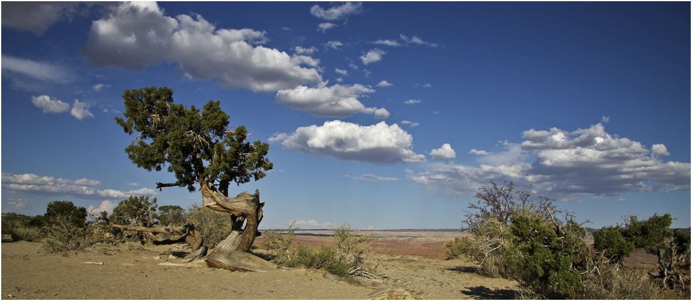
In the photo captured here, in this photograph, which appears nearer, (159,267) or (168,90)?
(159,267)

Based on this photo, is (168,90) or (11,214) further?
(11,214)

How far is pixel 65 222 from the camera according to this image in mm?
15578

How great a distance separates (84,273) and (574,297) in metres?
14.0

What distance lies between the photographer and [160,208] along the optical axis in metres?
32.0

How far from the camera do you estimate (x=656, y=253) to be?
891 centimetres

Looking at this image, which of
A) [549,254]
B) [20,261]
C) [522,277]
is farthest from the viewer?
[20,261]

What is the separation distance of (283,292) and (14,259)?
11.4m

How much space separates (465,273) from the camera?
55.9 feet

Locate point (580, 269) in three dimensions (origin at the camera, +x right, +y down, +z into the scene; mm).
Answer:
(5944, 3014, 8594)

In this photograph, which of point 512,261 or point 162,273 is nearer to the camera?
point 512,261

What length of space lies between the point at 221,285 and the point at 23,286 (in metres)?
4.57

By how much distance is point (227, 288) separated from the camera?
967 cm

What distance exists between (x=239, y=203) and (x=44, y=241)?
10328 millimetres

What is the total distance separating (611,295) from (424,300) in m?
4.40

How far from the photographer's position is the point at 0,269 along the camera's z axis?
10242 mm

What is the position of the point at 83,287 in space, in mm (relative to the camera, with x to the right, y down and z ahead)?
(-6628, 3462, 8570)

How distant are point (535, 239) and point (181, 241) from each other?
14999mm

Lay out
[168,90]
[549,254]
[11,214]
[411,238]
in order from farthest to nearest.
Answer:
[411,238] > [11,214] > [168,90] > [549,254]

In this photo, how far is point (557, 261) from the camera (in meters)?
8.10

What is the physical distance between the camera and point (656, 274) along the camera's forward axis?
941cm

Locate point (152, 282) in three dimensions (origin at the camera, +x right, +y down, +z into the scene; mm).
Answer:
(-5655, 3844, 9906)

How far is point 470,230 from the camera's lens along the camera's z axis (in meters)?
19.3
